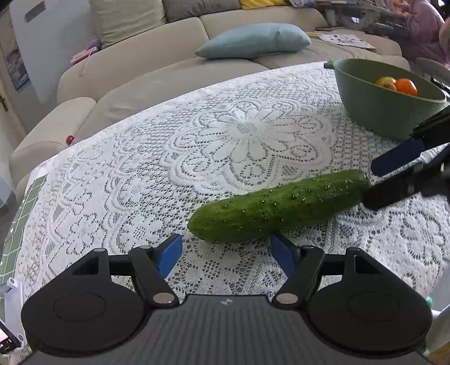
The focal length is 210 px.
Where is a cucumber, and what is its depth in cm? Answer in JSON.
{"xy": [278, 206], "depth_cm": 14.4}
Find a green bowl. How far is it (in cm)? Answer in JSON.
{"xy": [374, 112], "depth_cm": 20.4}
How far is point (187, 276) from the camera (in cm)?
16.1
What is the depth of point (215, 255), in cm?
17.1
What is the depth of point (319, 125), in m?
0.28
